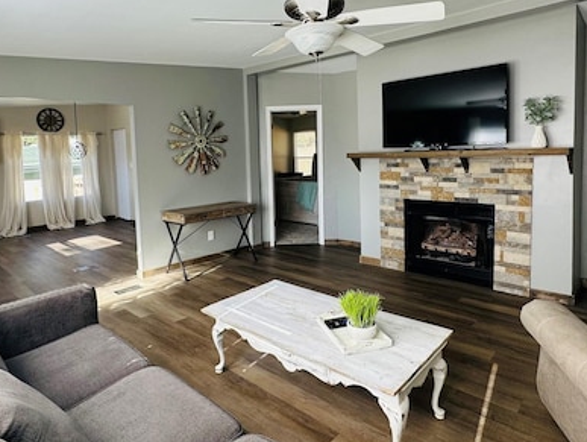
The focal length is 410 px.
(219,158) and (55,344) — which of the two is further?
(219,158)

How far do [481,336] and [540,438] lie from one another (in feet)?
3.32

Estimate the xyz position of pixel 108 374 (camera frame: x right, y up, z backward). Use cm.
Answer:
(-85, -69, -192)

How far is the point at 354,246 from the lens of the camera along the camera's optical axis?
5732 millimetres

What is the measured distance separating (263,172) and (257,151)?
0.31 m

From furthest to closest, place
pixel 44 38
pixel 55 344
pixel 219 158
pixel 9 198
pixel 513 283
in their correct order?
pixel 9 198 > pixel 219 158 > pixel 513 283 > pixel 44 38 > pixel 55 344

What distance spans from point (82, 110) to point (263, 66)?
454 centimetres

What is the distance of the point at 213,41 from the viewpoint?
3.69m

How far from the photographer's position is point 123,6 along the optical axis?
8.61ft

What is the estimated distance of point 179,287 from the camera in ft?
14.2

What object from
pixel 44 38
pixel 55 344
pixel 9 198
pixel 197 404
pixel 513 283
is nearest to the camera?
pixel 197 404

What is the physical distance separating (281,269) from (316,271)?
1.36 feet

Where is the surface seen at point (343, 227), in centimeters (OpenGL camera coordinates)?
(70, -5, -583)

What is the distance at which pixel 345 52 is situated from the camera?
4.09 meters

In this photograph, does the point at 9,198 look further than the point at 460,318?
Yes

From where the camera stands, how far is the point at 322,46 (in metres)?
2.23

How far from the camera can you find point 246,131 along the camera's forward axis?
549cm

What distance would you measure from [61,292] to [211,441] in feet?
4.47

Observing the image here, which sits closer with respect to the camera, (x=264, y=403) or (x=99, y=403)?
(x=99, y=403)

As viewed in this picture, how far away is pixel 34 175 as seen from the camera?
7.23 meters

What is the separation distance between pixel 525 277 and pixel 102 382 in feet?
11.4

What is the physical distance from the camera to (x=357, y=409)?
237cm

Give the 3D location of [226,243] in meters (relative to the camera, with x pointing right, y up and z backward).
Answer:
(-0.91, -0.28, -5.51)
